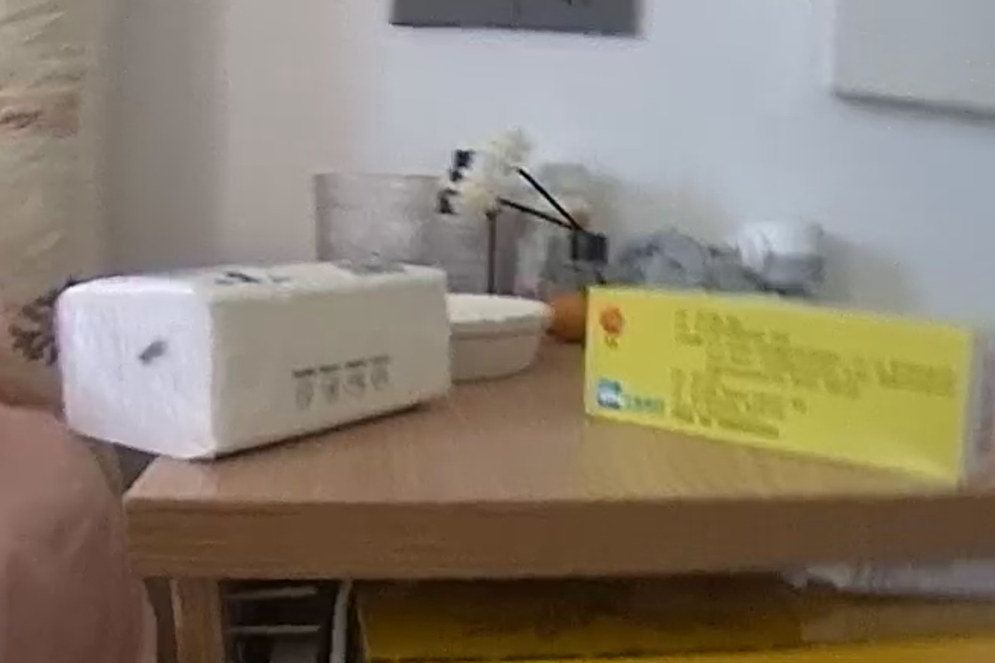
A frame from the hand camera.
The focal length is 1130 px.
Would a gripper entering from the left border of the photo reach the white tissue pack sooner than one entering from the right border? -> yes
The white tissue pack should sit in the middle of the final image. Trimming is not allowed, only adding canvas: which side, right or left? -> left
